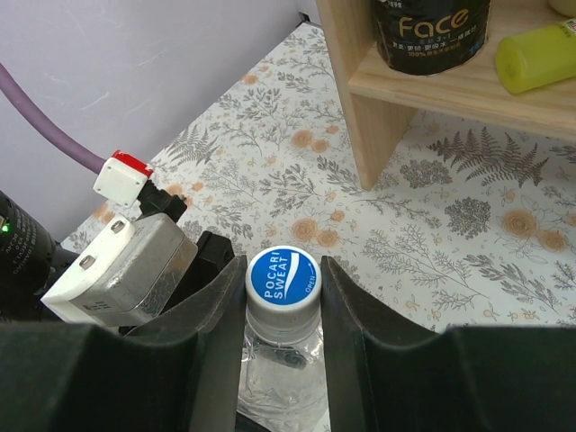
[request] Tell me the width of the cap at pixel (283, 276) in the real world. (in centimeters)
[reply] 2.6
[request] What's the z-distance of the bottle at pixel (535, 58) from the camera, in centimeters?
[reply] 26.9
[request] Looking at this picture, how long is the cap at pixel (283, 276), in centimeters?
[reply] 3.8
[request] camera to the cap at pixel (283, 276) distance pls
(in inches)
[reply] 5.3
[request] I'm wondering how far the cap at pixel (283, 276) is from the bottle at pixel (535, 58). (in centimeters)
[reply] 27.6
